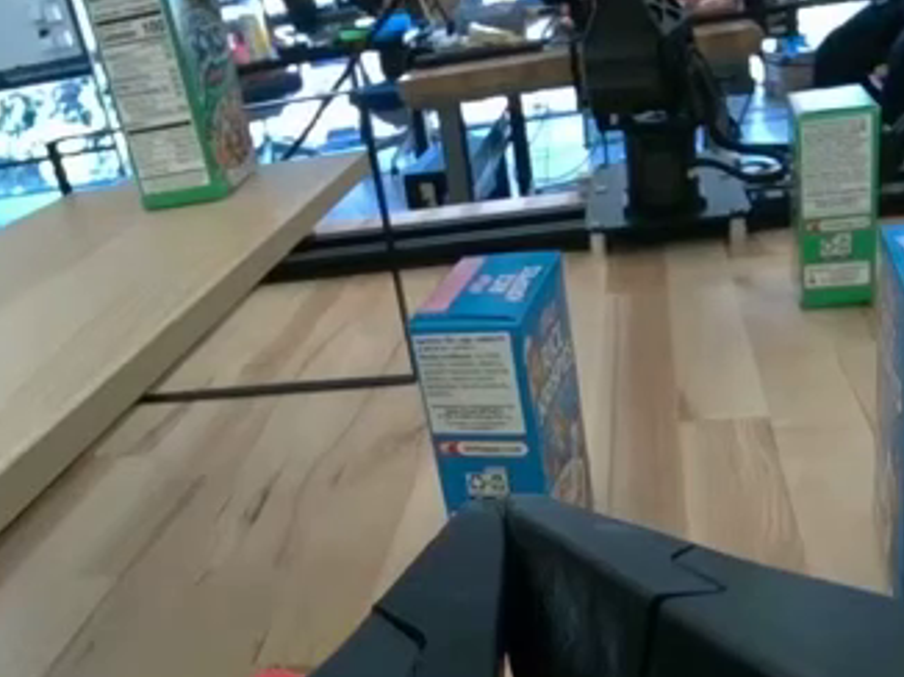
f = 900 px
I need to move sideways to line up with the green box near (156, 34), and the move is 13.2 cm to the left.
The gripper's remaining advance to be level with the green box near (156, 34) is 35.2 cm.
